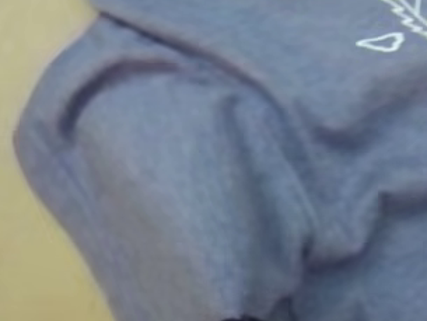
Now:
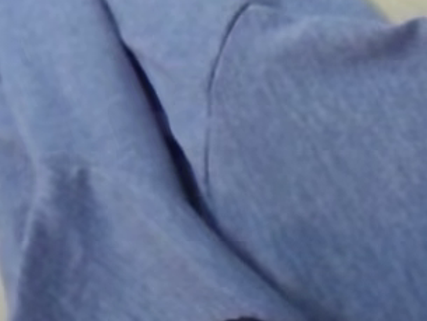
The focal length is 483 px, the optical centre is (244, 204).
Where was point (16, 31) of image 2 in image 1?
out of view
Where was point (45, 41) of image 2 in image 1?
out of view
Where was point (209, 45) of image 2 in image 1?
out of view
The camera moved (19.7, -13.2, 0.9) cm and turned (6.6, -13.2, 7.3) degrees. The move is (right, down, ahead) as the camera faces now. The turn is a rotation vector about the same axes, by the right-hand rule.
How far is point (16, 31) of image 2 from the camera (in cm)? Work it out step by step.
Match in image 1: out of view, so can't triangulate
Depth ≈ 17.1 cm
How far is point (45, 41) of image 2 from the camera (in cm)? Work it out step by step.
Match in image 1: out of view, so can't triangulate
Depth ≈ 16.1 cm
